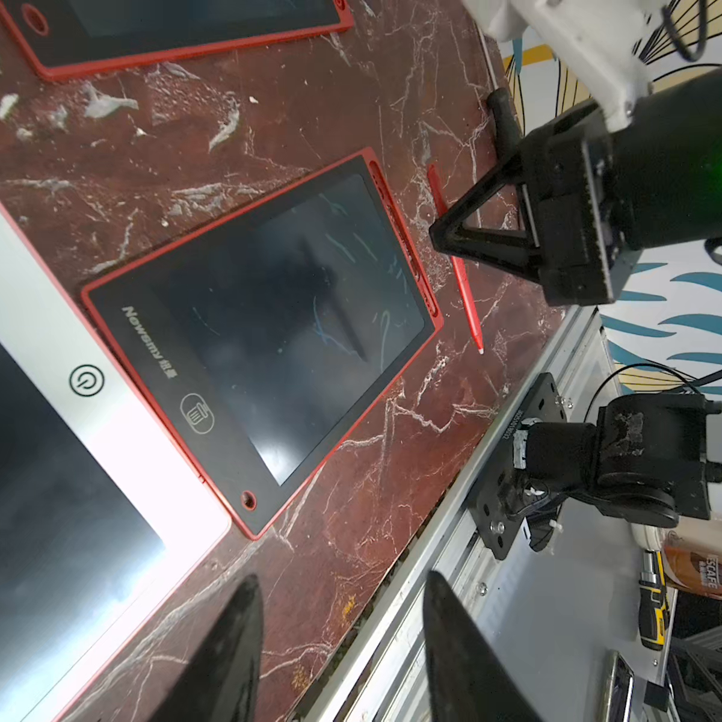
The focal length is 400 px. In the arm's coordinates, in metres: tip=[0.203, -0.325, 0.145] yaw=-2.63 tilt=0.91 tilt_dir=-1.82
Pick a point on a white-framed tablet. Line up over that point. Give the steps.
White-framed tablet: at (27, 299)
Spot straight below the gripper: (162, 506)
Offset right in the image ≈ -0.057 m
Offset up in the image ≈ 0.081 m
Image right, in the arm's axes = (cos(yaw), sin(yaw)) = (cos(-2.63), sin(-2.63)) = (-0.872, -0.490)
Image up, in the arm's axes = (-sin(yaw), cos(yaw)) = (0.490, -0.872)
Move = offset right * image right + offset up * image up = -0.057 * (-0.872, -0.490) + 0.081 * (0.490, -0.872) = (0.089, -0.043) m
Goal = tip + move = (0.203, -0.325) + (0.089, -0.043) = (0.292, -0.368) m
Length of the move = sqrt(0.089^2 + (-0.043)^2) = 0.099 m
Lined up before moving (within 0.02 m)? 0.099 >= 0.02, so no
